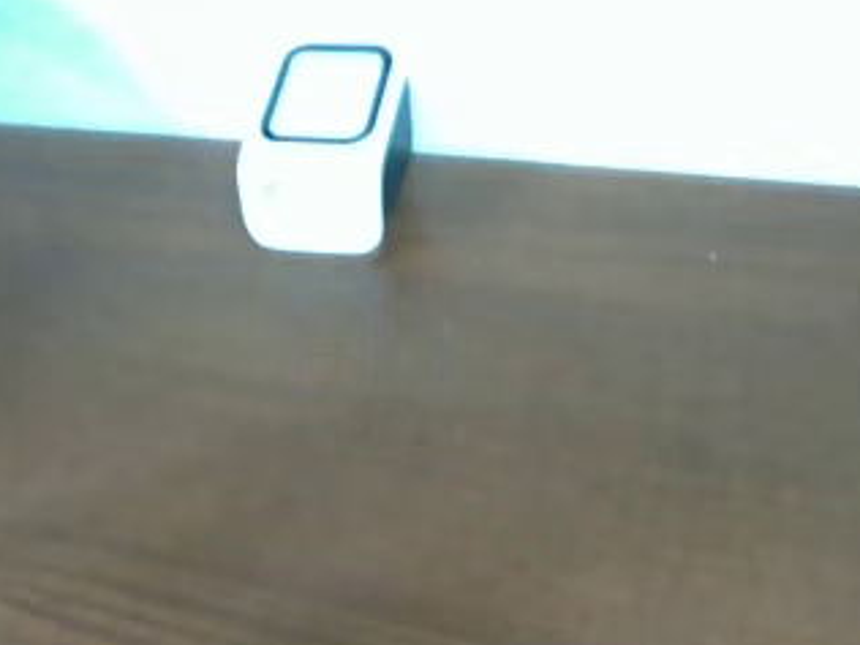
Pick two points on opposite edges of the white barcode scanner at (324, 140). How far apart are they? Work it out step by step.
Actual size ≈ 13.7 cm
Edges: (318, 251), (331, 44)
Size in pixels = √((331 - 318)² + (251 - 44)²) = 207 px
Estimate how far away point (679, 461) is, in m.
0.416
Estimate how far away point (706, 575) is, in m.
0.369
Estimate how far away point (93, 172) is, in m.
0.658
